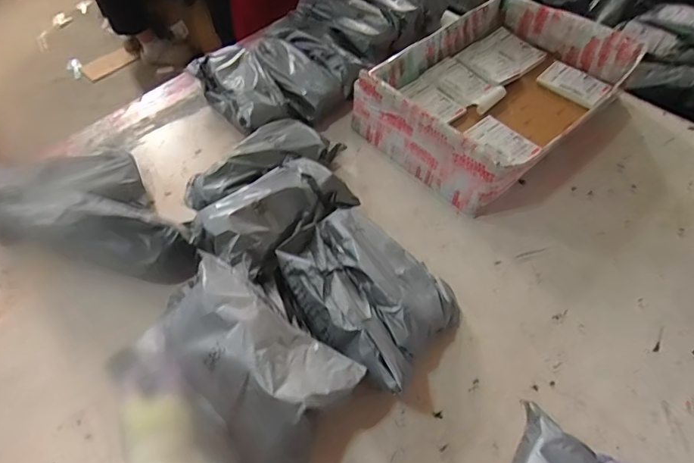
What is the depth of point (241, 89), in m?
0.879
